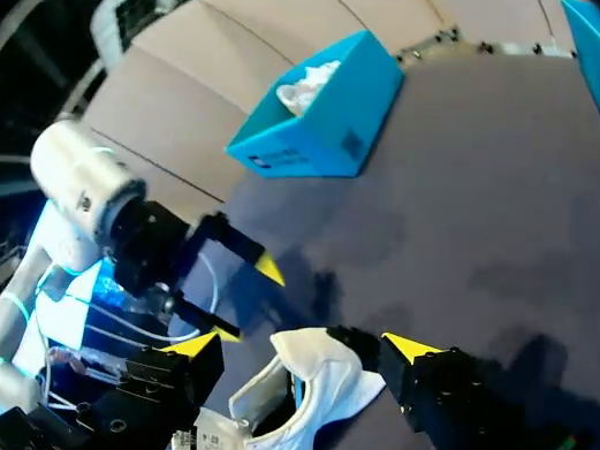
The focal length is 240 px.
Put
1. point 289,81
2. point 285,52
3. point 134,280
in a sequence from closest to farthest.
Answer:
point 134,280
point 289,81
point 285,52

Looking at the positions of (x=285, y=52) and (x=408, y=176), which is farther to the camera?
(x=285, y=52)

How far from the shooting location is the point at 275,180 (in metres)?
0.616

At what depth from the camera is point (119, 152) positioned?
1.353 metres

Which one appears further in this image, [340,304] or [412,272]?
[340,304]

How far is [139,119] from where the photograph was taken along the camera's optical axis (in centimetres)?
133.5

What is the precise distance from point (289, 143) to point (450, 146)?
254mm

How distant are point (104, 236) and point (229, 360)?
34.8 cm

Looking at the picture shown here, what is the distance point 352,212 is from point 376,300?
14.6 cm

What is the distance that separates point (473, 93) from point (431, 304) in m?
0.341

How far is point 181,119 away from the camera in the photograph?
1468 mm

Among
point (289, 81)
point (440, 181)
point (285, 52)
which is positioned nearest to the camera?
point (440, 181)

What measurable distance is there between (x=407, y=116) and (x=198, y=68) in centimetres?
164.0

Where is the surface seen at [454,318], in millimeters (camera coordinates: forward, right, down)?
(187, 150, 87)

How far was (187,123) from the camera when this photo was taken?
149.9 centimetres

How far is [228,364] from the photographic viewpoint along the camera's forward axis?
1.344 feet

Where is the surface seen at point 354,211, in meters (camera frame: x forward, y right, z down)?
(0.362, 0.082, -0.022)

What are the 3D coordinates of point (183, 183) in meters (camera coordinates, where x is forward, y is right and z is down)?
(1.661, -0.869, -0.327)

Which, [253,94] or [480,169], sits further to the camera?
[253,94]

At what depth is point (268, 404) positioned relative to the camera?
0.734ft

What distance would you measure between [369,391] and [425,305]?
0.109m

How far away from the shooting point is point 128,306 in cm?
162.2

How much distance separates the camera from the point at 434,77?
36.0 cm
